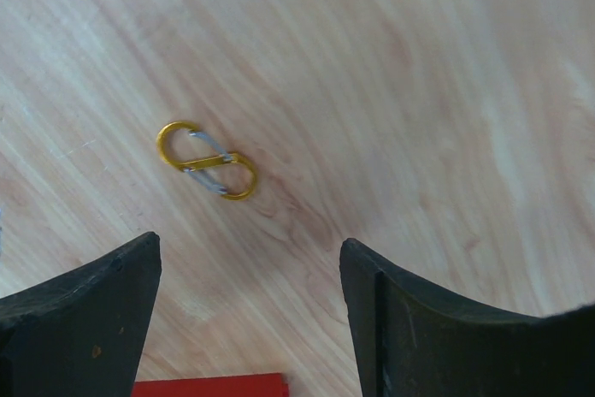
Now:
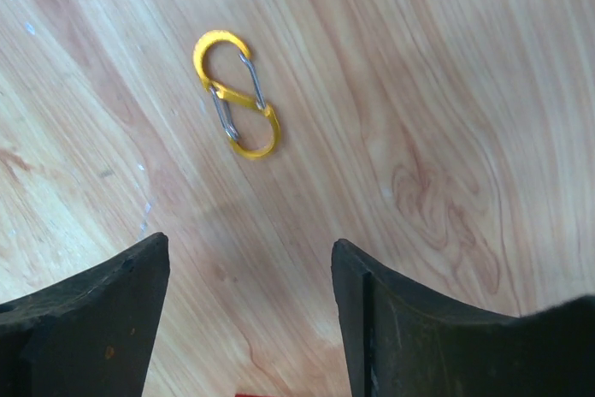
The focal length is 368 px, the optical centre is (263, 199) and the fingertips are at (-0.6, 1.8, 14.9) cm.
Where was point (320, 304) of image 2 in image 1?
[180, 283]
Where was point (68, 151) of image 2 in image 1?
out of view
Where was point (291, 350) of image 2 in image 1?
[167, 331]
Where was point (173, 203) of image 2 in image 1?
[22, 205]
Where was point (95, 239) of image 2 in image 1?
out of view
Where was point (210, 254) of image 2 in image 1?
[70, 251]
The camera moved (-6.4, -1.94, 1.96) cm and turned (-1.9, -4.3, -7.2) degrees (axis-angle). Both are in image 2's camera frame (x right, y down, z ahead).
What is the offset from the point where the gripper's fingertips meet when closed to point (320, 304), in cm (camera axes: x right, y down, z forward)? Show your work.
Same point in image 1: (180, 283)
Lens distortion: small
Corrected for the turn = (180, 283) rotated by (1.9, 4.3, 7.2) degrees = (200, 260)
Shift in x = 200 - 320 = -120 px
Pixels from centre = 200 - 263 = -63 px
Depth = (focal length * move right - pixels from centre * move ahead) / shift = (368 * (-6.4) - (-63) * 1.96) / (-120) = (-2355.2 - (-123.48)) / (-120) = -2231.72 / (-120) = 18.6 cm
Right of the camera = (x - centre x) * depth / focal length = (320 - 263) * 18.6 / 368 = 2.9 cm
Down from the camera = (y - centre y) * depth / focal length = (304 - 199) * 18.6 / 368 = 5.3 cm
Offset = (right, down, depth) - fingertips = (2.9, 5.3, 18.6) - (-0.6, 1.8, 14.9) = (3.5, 3.5, 3.7) cm
Is that point where the fingertips would close? no
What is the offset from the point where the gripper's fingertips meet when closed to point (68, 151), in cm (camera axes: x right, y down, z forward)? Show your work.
Same point in image 1: out of view, so can't triangulate
Estimated depth ~ 16.5 cm
Right of the camera = (x - centre x) * depth / focal length = (68 - 263) * 16.5 / 368 = -8.7 cm
Down from the camera = (y - centre y) * depth / focal length = (151 - 199) * 16.5 / 368 = -2.2 cm
Offset = (right, down, depth) - fingertips = (-8.7, -2.2, 16.5) - (-0.6, 1.8, 14.9) = (-8.1, -4.0, 1.6) cm
Is that point where the fingertips would close? no
